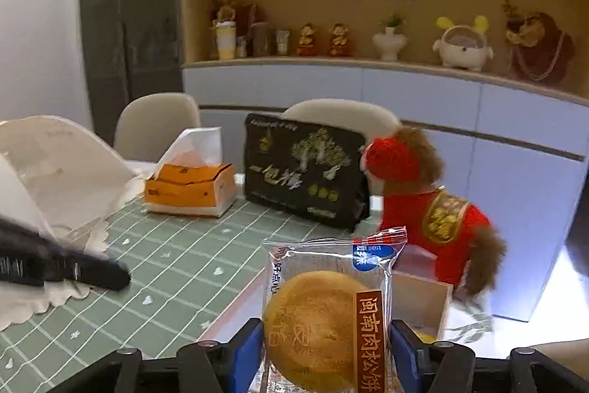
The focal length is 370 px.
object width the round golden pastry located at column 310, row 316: 33 millimetres
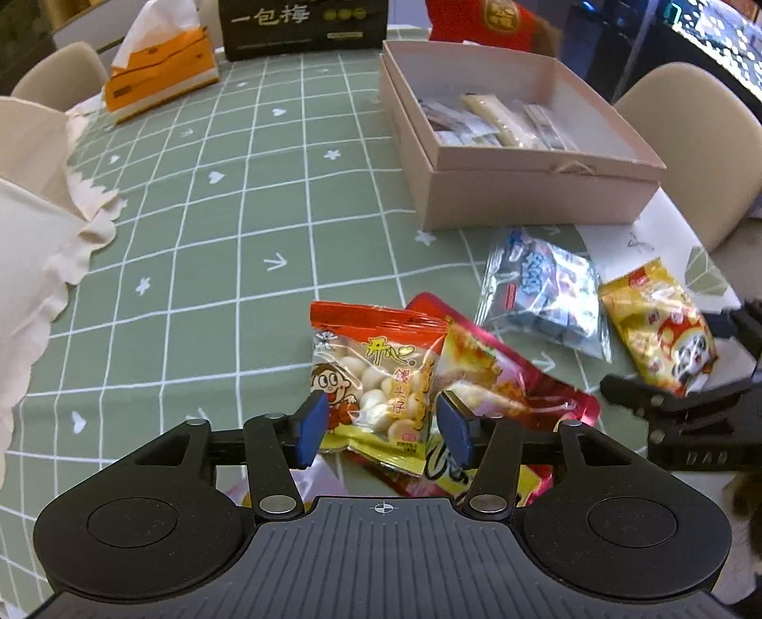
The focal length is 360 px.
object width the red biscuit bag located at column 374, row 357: 57 millimetres
